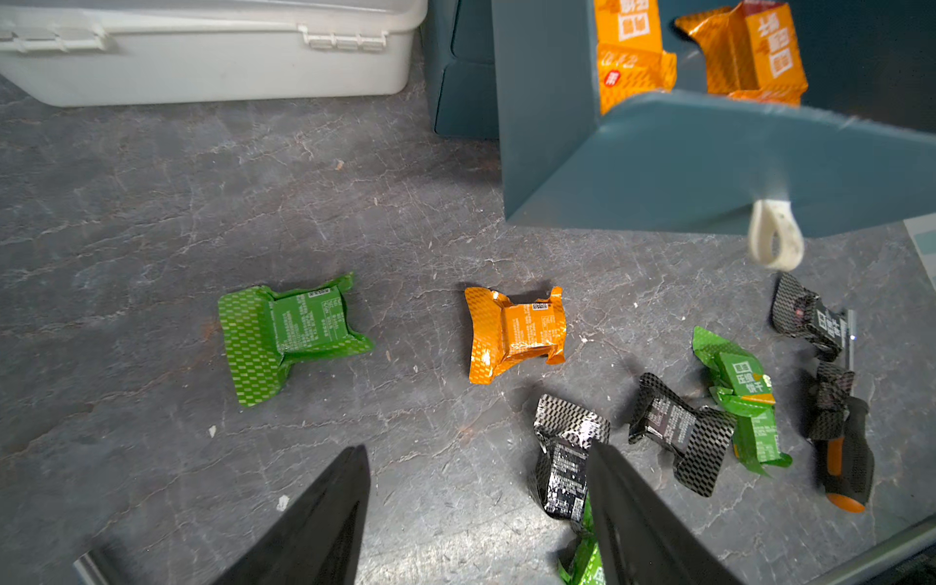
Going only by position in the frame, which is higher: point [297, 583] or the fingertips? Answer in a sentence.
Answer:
The fingertips are higher in the frame.
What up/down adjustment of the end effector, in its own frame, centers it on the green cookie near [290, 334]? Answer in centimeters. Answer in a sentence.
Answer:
The up/down offset of the green cookie near [290, 334] from the tool axis, in gripper coordinates, is 3.3 centimetres down.
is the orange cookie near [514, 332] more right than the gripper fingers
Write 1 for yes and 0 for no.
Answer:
1
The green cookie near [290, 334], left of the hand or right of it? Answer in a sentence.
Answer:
The green cookie near [290, 334] lies to the gripper's left.
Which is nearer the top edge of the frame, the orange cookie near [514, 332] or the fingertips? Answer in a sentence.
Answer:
The orange cookie near [514, 332] is closer to the top edge than the fingertips.
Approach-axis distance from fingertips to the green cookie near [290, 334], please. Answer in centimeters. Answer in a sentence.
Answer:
The green cookie near [290, 334] lies ahead of the gripper tips, along the gripper axis, by 11.0 centimetres.
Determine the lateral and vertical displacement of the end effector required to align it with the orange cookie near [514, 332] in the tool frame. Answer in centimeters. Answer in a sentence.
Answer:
The sideways and vertical offset from the gripper's axis to the orange cookie near [514, 332] is 3.2 centimetres right and 5.3 centimetres down.
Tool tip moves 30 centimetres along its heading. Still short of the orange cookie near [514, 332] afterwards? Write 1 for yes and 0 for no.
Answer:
0
